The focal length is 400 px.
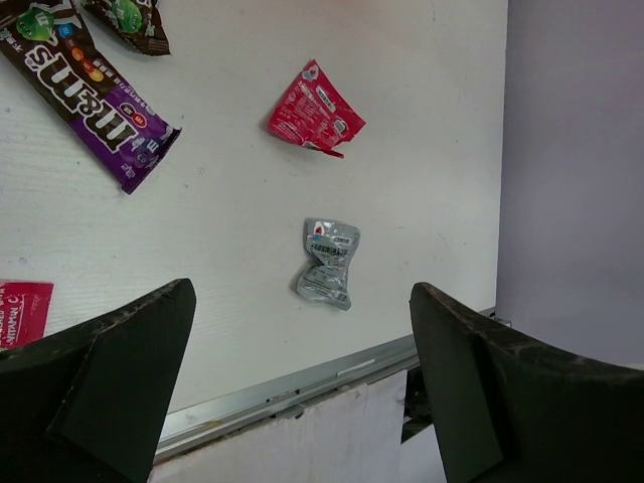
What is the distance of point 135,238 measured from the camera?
0.299 metres

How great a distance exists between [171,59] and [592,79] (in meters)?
0.757

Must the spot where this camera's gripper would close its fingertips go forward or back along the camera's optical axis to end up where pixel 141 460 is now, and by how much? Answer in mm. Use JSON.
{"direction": "back", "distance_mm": 42}

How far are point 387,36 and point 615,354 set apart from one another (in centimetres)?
68.0

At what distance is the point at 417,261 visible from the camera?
57.9cm

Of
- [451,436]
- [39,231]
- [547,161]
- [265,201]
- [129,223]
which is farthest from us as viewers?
[547,161]

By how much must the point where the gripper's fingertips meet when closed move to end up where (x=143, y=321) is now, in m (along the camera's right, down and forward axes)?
(-0.042, 0.004, -0.041)

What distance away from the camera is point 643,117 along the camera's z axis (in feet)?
2.191

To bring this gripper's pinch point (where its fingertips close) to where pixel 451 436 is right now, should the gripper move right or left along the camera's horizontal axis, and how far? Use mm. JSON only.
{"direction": "right", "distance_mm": 42}

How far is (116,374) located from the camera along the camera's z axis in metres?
0.093

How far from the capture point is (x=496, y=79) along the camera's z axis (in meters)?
0.738

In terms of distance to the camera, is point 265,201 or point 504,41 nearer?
point 265,201

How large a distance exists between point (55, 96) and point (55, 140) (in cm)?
3.1

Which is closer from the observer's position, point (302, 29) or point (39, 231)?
point (39, 231)

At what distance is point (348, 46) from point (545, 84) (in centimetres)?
52.8

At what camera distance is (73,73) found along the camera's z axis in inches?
9.73

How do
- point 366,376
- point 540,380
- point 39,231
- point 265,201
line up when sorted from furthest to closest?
point 366,376 → point 265,201 → point 39,231 → point 540,380

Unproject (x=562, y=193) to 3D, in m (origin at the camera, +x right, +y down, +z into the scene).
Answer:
(0.478, -0.099, 0.753)

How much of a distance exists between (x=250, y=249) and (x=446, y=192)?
1.254 feet

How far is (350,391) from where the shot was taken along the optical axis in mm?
481

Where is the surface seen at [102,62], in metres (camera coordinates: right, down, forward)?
(-0.144, -0.124, 0.265)

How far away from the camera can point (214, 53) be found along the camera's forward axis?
0.335m

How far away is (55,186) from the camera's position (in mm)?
261

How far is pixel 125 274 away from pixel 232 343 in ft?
0.391

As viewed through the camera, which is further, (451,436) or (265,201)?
(265,201)

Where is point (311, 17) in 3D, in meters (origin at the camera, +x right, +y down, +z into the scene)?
(-0.003, -0.237, 0.408)

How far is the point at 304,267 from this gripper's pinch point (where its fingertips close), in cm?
27.4
